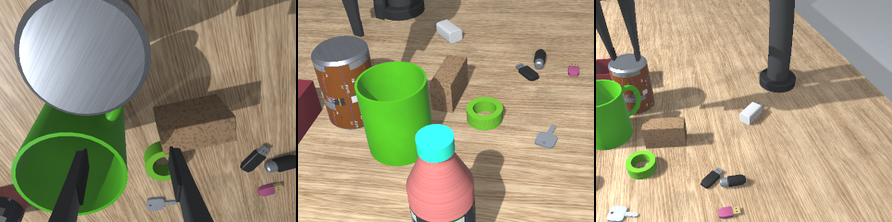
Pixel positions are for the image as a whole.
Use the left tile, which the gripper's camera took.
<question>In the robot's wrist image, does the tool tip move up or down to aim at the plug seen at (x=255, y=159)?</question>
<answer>Down.</answer>
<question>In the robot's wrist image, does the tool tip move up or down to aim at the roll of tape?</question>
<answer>Down.</answer>
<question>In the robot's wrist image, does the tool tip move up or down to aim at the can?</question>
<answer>Up.</answer>
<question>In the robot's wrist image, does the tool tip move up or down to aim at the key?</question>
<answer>Down.</answer>
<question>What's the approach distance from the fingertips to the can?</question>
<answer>About 1.2 inches.</answer>
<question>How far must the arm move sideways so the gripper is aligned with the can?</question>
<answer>Left 0.9 inches.</answer>
